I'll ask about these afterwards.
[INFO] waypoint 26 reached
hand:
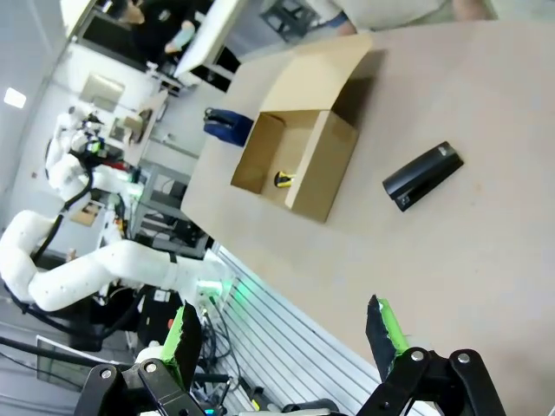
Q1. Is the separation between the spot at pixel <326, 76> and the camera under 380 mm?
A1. nope

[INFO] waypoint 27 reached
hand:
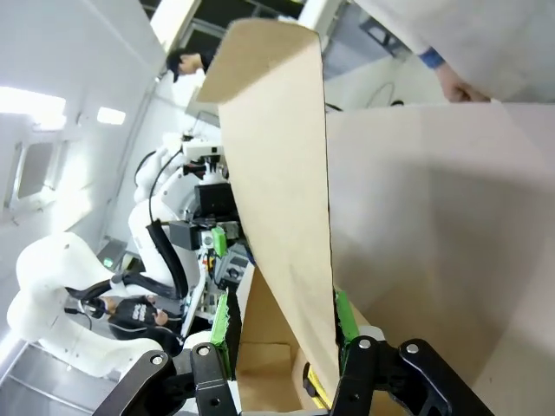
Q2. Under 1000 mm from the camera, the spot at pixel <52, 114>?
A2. nope

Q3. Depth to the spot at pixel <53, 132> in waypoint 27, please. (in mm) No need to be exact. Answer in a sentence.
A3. That's 2392 mm.

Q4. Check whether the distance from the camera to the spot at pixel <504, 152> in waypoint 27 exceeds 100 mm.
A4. yep

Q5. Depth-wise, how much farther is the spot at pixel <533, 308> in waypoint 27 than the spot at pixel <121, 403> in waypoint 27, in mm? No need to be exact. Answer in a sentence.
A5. I'd say 78 mm.

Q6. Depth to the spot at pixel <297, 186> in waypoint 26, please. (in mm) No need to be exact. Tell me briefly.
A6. 517 mm from the camera.

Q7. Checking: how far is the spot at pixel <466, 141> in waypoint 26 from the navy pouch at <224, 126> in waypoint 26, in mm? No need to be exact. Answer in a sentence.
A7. It's about 626 mm.

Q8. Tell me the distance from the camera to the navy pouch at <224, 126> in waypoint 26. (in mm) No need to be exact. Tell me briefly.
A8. 834 mm, roughly.

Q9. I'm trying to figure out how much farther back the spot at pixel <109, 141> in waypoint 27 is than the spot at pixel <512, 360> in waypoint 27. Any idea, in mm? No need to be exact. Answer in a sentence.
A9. The spot at pixel <109, 141> in waypoint 27 is farther by 3993 mm.

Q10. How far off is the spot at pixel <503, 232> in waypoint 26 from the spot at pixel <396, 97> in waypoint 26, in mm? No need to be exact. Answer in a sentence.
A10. They're about 309 mm apart.

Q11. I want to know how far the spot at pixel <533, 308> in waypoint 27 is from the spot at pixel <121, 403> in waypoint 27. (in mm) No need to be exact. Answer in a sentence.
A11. It comes to 231 mm.

